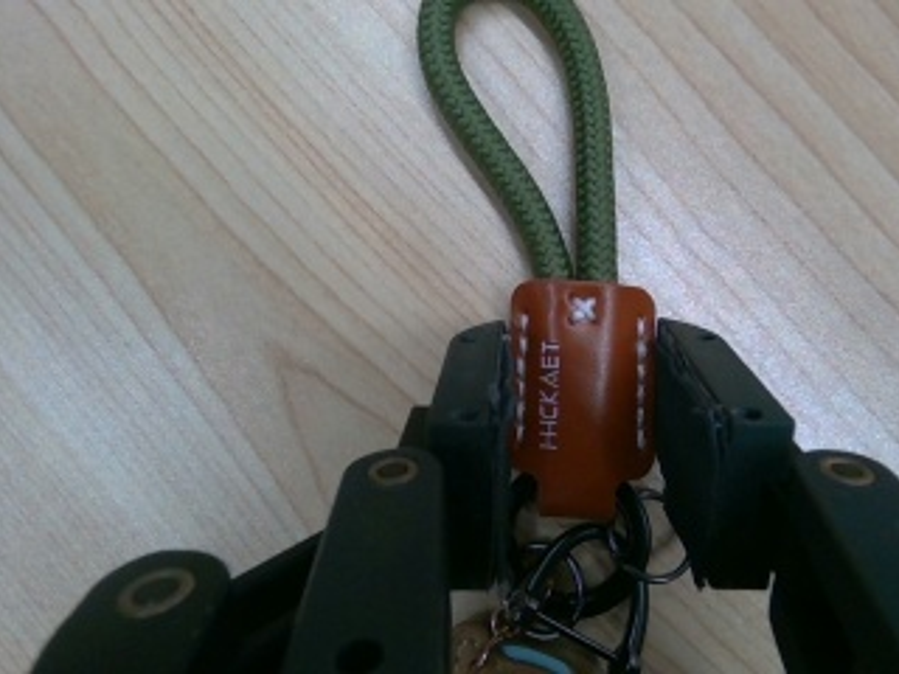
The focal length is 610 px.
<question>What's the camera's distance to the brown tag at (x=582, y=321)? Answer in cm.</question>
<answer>Roughly 8.6 centimetres.</answer>
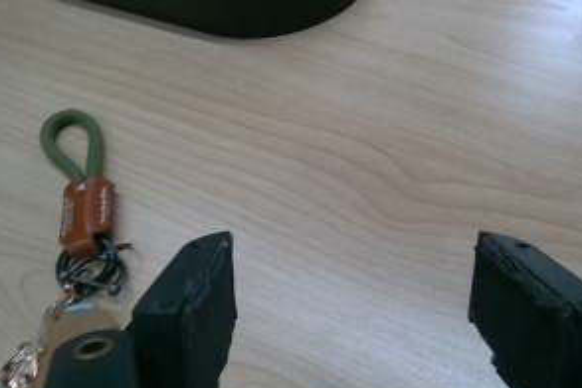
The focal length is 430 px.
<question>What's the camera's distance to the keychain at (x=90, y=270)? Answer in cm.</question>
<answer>Roughly 19.1 centimetres.</answer>
